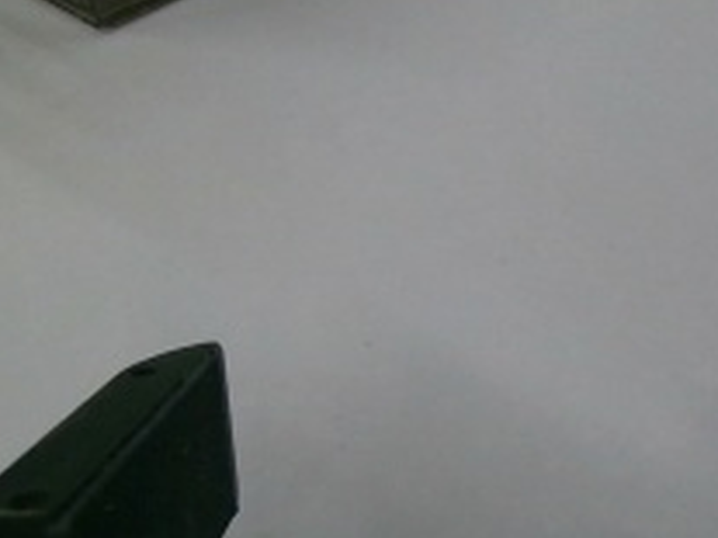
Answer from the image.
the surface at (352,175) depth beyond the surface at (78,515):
113 mm
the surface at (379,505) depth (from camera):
120 mm
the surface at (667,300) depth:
146 mm
